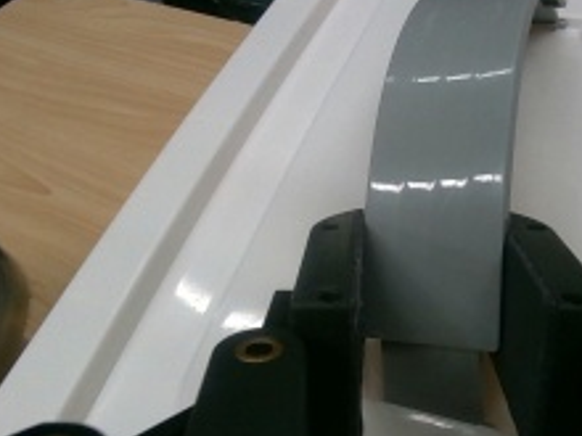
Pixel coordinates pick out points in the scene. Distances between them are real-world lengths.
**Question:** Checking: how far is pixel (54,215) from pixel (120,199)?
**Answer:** Best guess: 4.0 cm.

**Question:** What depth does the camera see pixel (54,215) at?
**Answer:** The depth is 36.5 cm.

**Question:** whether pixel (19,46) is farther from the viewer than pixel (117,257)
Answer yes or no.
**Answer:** Yes.

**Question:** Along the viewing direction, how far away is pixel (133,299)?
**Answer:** About 14.8 cm.

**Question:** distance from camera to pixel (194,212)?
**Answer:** About 14.4 cm.

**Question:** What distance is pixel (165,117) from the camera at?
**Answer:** Close to 40.5 cm.

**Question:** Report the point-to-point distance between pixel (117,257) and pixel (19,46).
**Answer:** Around 42.0 cm, point to point.

